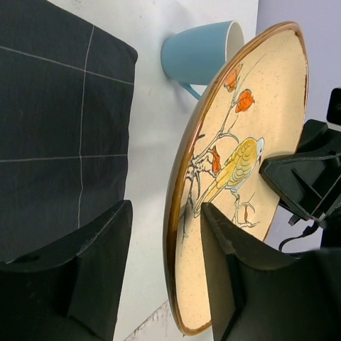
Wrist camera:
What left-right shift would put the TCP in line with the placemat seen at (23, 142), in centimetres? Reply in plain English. Relative to the jaws, the side-to-side position of the placemat seen at (23, 142) is 12.6 centimetres left.
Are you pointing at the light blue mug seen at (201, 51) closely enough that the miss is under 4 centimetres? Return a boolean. False
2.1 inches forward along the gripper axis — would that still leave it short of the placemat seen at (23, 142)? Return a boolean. True
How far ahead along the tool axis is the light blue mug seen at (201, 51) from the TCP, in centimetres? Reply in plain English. The axial distance from the jaws to the light blue mug seen at (201, 51) is 26.8 centimetres.
